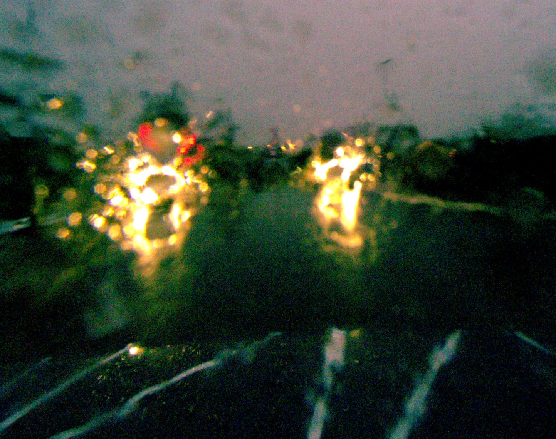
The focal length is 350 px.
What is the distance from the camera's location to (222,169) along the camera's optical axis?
28.2m

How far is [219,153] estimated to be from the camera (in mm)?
28235

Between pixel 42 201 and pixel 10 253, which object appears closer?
pixel 10 253

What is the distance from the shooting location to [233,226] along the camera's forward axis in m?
8.70

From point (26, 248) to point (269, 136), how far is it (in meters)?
45.9

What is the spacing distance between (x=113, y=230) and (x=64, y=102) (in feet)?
22.2

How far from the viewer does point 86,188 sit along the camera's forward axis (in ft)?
40.1

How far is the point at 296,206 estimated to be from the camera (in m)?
11.0

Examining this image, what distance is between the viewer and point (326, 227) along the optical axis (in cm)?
798

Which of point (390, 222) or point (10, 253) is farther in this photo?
point (390, 222)

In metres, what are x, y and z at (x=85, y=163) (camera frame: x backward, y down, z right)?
(-11.99, -1.85, -5.80)

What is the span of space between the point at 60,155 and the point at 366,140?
34201mm

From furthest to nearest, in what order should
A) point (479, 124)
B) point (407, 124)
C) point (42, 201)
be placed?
point (407, 124) > point (42, 201) > point (479, 124)

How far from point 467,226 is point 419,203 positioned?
236 cm

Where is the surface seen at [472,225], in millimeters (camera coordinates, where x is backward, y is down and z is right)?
(-7149, 171, 4247)

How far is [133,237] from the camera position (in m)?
8.45

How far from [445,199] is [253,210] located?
5.70 metres

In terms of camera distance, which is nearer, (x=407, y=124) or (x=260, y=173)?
(x=260, y=173)

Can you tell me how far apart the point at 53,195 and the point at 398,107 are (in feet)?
73.7

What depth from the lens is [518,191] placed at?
810cm

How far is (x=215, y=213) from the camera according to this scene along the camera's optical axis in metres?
10.8

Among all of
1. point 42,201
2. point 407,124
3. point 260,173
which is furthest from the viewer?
point 407,124

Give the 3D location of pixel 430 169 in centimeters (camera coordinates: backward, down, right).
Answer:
(-1186, -174, 556)
